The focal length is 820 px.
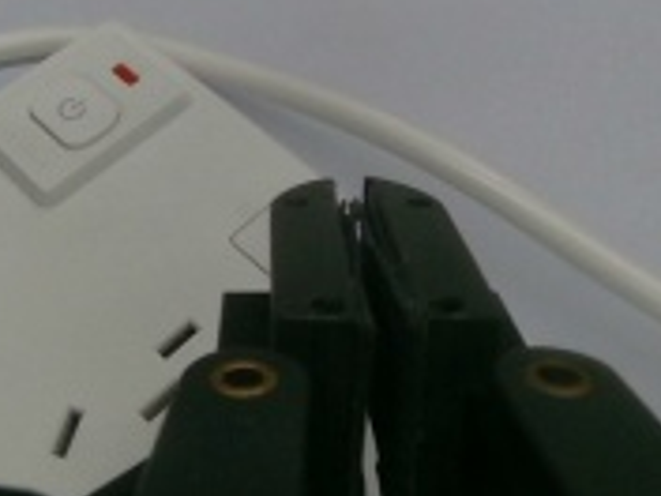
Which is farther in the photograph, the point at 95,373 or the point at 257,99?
the point at 257,99

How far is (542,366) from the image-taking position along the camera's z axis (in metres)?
0.077

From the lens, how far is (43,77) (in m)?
0.166

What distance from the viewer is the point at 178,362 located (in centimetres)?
13.7

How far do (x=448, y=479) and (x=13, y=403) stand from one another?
0.080 m

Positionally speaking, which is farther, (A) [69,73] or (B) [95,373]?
(A) [69,73]

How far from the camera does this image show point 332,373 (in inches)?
3.13

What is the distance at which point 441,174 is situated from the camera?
0.166 meters

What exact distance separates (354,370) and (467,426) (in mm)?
12

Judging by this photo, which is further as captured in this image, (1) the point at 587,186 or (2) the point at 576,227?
(1) the point at 587,186

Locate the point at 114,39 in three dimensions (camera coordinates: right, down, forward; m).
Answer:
(-0.047, -0.045, 0.172)

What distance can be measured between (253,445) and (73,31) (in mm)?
164

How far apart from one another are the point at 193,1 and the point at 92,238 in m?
0.094

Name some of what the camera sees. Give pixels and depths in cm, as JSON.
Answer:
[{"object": "white plastic power strip", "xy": [13, 298], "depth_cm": 14.0}]

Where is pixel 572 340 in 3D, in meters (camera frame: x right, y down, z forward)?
(0.049, 0.018, 0.172)

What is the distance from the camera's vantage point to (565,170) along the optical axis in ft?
0.635

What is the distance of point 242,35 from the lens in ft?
0.689

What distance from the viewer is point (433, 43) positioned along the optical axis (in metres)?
0.212
